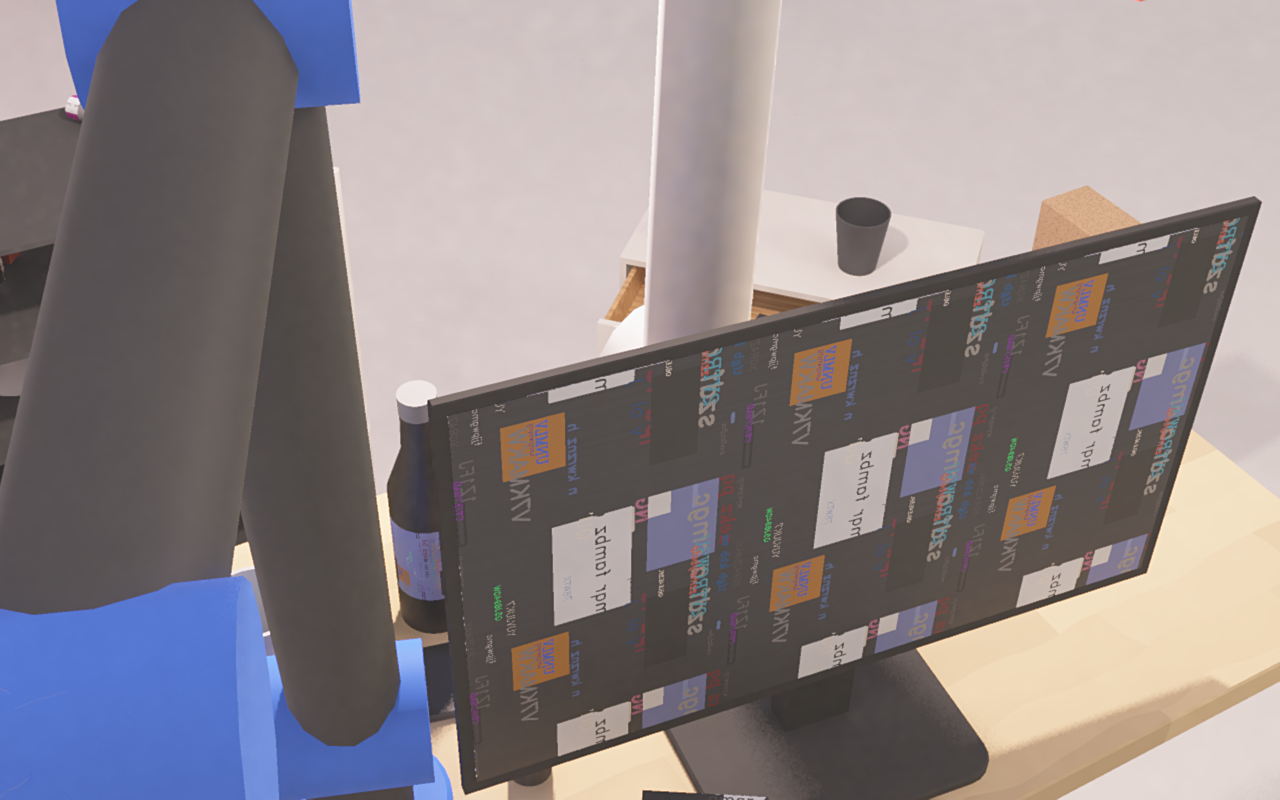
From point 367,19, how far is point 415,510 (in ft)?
10.281

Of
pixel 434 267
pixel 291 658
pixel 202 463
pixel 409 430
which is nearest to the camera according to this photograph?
pixel 202 463

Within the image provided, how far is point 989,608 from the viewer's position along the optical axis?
1234mm

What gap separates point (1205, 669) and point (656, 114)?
0.631 metres

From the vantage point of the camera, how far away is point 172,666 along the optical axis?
0.452 meters

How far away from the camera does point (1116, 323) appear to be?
1.085 metres

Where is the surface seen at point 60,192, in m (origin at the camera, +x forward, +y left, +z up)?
(2.075, 0.739, 0.264)

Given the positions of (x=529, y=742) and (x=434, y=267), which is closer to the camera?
(x=529, y=742)

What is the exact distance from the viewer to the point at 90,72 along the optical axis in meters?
0.618

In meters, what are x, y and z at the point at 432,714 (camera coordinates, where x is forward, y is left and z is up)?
(1.256, 0.160, -0.243)

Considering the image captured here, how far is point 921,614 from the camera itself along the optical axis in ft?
3.947

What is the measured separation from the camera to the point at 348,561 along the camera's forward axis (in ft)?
2.985

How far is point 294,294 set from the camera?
744 mm

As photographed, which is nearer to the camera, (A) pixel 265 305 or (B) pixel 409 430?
(A) pixel 265 305

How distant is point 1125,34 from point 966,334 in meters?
3.401

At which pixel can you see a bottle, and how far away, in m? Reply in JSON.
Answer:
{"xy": [416, 515], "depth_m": 1.244}

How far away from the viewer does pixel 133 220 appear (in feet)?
1.792

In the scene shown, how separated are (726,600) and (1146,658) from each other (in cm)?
42.3
